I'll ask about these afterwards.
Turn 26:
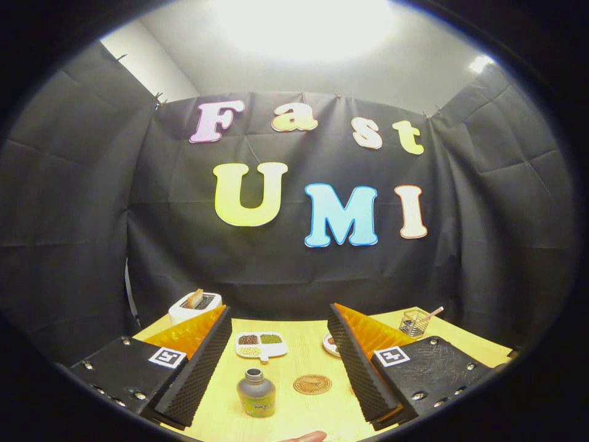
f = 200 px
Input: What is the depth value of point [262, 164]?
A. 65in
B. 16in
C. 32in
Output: C
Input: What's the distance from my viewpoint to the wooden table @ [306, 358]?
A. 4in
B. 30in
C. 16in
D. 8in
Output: C
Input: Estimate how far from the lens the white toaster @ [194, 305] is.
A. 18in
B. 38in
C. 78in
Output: A
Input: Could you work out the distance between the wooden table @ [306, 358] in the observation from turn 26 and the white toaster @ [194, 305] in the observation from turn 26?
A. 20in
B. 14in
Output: B
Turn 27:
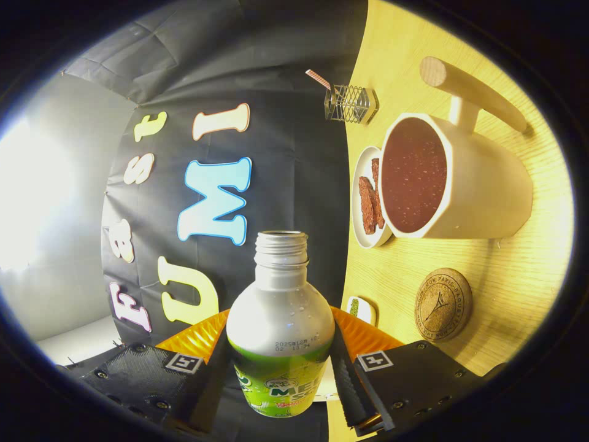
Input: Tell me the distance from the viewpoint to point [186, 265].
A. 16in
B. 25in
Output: B
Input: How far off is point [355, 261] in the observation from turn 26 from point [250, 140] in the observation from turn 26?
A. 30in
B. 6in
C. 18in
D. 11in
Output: A
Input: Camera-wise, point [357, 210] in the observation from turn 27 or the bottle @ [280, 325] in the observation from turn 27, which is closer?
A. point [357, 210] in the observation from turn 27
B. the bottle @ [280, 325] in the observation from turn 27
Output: B
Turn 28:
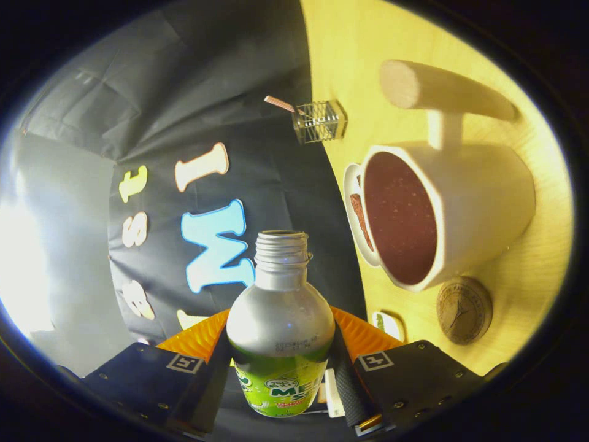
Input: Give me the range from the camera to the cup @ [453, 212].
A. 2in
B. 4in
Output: A
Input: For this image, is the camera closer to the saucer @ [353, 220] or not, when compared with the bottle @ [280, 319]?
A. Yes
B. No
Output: B
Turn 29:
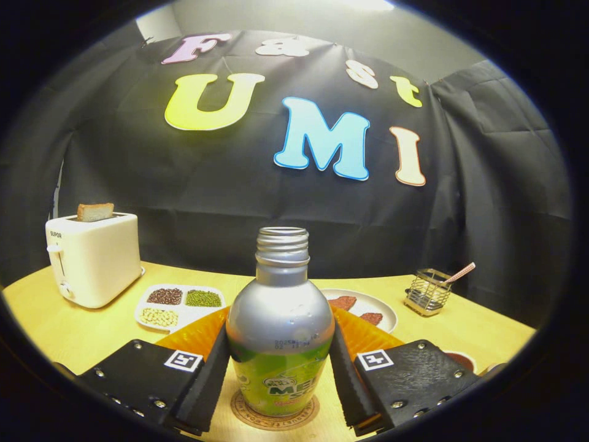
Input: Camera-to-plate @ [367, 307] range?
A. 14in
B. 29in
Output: A
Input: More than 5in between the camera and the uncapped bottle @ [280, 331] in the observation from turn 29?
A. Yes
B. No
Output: B
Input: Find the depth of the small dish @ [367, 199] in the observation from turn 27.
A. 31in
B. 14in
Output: B
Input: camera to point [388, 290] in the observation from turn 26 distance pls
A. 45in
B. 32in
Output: B
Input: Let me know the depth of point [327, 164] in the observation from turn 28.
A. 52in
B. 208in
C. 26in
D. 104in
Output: C
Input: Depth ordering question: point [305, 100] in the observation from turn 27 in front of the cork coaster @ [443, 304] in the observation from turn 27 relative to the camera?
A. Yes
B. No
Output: B
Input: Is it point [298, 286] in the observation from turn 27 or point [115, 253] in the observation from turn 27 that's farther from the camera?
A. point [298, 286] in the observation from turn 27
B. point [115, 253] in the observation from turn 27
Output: B
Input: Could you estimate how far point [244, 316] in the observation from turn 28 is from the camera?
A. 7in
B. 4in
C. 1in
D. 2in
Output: B
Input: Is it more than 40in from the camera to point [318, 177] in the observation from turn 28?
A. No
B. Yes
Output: A
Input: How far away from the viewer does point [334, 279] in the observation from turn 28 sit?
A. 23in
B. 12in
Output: A
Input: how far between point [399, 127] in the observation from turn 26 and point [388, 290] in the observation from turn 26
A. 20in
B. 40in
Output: B
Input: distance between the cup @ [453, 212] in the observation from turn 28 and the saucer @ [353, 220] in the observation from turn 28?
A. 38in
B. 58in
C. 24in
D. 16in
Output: D
